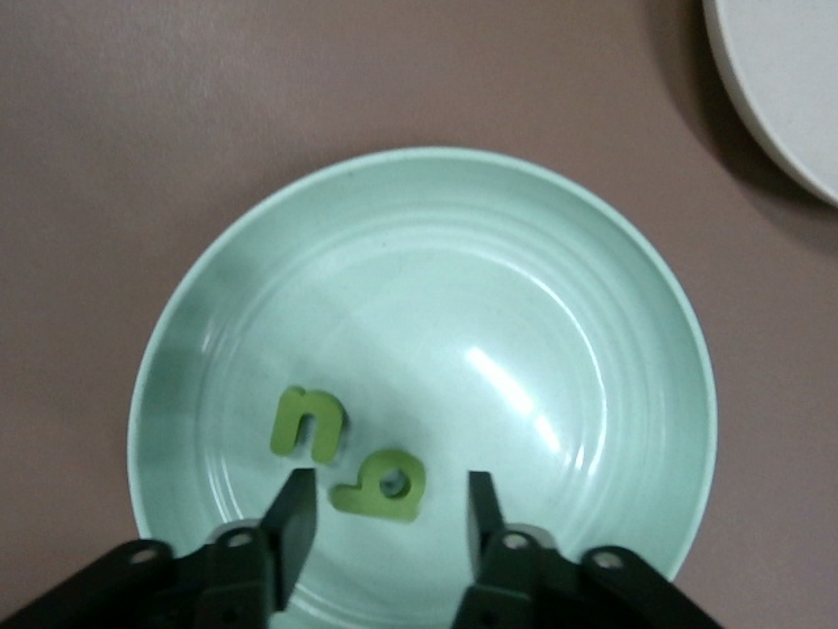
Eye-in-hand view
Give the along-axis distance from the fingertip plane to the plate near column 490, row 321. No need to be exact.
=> Approx. 0.03 m.
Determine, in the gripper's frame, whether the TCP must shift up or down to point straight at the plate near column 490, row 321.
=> It's up.
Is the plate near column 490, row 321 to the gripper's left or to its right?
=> Looks like right.
